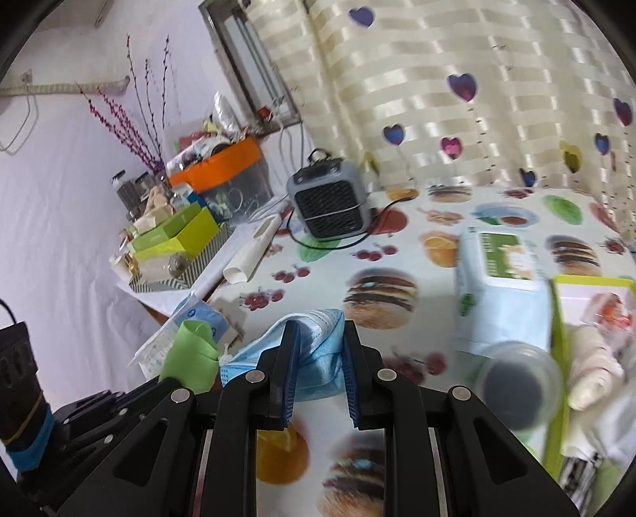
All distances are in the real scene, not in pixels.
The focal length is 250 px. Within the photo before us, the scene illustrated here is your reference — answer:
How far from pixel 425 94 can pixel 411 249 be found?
328 mm

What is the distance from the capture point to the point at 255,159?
2.159 feet

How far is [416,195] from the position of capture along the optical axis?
0.467 metres

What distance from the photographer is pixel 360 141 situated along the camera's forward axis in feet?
1.680

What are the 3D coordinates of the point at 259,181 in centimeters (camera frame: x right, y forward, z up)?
(-17.9, 71.9, 23.9)

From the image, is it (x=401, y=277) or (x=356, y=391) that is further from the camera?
(x=401, y=277)

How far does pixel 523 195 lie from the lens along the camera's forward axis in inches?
13.63

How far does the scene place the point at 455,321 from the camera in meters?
0.228

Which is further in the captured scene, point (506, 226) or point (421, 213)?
point (421, 213)

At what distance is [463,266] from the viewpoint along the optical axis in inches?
9.05

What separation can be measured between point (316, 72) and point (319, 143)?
0.573ft

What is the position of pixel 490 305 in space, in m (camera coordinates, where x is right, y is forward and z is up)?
(0.143, 0.164, -0.038)

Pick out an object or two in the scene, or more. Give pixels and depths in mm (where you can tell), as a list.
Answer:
- blurred dark-topped jar (519,386)
- lime green box (559,358)
- crumpled blue face mask (319,358): 99 mm

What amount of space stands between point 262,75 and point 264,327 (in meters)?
0.743

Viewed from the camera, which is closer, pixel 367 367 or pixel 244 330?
pixel 367 367

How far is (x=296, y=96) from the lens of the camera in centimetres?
45.8

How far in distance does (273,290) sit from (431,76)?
1.682 feet

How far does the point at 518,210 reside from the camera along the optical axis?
12.63 inches
